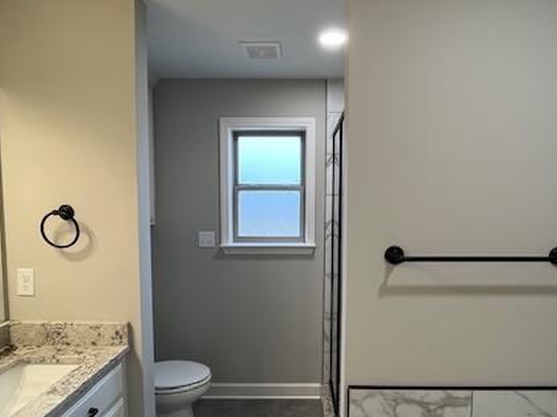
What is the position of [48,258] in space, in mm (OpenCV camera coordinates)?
(-1033, 230, 1774)

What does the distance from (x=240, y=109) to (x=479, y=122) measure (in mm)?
1874

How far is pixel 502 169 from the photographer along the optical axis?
4.42 ft

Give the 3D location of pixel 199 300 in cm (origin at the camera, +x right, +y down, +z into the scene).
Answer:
(-59, 70, 290)

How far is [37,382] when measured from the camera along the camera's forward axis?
1.56 meters

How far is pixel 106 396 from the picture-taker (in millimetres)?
1570

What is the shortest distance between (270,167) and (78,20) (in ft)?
5.13

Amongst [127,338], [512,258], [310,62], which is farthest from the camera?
[310,62]

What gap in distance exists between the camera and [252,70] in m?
2.67

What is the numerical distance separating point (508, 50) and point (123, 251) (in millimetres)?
1737

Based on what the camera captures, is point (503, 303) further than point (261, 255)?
No

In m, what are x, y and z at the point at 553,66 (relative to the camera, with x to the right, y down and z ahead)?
(0.97, -0.50, 1.34)

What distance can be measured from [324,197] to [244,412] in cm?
167

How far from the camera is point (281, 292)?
2.87 meters

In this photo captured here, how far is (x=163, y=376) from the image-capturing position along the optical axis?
7.60ft

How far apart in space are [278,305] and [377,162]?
5.89 ft

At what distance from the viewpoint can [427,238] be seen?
53.6 inches

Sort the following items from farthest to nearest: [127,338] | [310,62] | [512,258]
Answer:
[310,62] → [127,338] → [512,258]

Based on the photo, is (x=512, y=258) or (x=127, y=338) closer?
(x=512, y=258)

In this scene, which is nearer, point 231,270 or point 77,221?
point 77,221

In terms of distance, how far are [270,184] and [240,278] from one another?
75 centimetres

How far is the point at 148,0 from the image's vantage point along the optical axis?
181 centimetres

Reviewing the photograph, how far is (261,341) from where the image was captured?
2.89 metres
